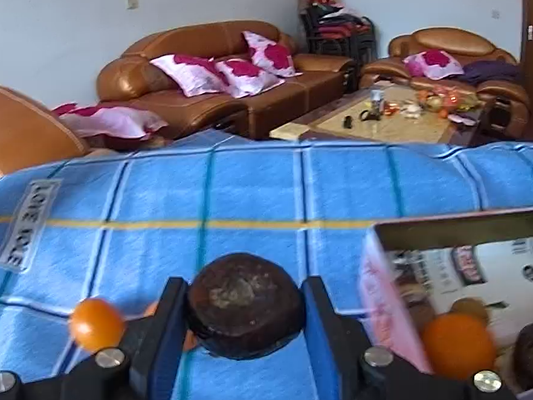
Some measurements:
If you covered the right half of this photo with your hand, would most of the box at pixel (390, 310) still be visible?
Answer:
no
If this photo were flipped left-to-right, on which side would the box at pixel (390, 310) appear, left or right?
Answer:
left
